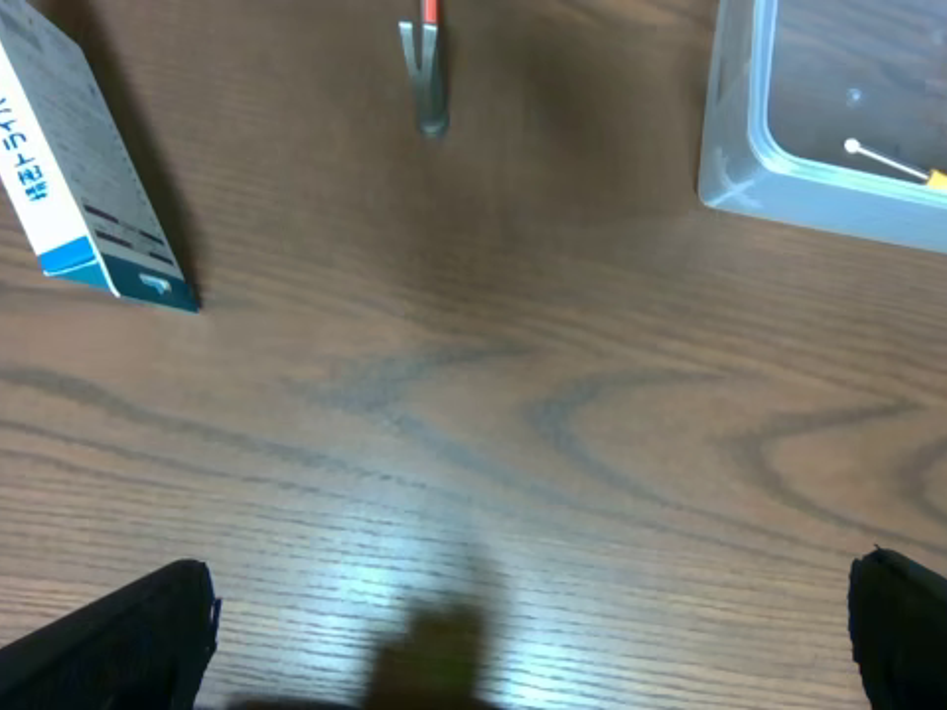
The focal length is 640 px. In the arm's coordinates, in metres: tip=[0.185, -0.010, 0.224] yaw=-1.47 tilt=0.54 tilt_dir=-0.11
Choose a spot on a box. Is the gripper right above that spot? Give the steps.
Box: pixel (20, 66)
Spot straight below the gripper: (476, 454)
Gap right in the picture ≈ -0.185 m
Gap up in the picture ≈ 0.157 m
Picture right, in the arm's axes = (cos(yaw), sin(yaw)) = (cos(-1.47), sin(-1.47)) = (0.101, -0.995)
Picture up, in the arm's axes = (-sin(yaw), cos(yaw)) = (0.995, 0.101)
Move = gap right × picture right + gap up × picture up = -0.185 × (0.101, -0.995) + 0.157 × (0.995, 0.101) = (0.138, 0.200) m
Goal = tip + move = (0.185, -0.010) + (0.138, 0.200) = (0.323, 0.190) m
Length of the move = √(0.138² + 0.200²) = 0.243 m
Lined up (within 0.02 m)? 0.243 ≥ 0.02, so no
